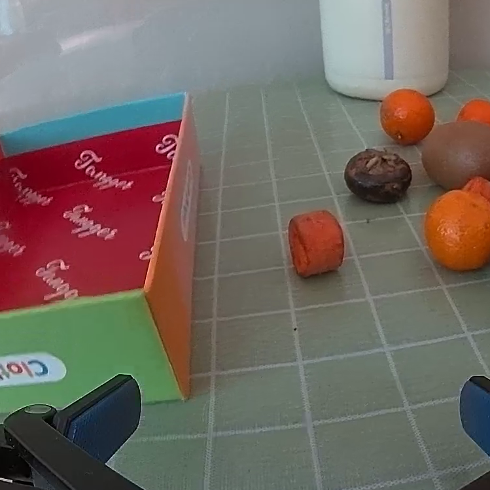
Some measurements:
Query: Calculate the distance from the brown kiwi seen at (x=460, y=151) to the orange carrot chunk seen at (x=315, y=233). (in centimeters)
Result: 11.4 cm
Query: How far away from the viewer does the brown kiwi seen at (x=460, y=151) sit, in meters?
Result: 0.277 m
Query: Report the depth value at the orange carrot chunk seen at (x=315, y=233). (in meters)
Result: 0.229 m
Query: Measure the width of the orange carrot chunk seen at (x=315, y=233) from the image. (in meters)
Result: 0.027 m
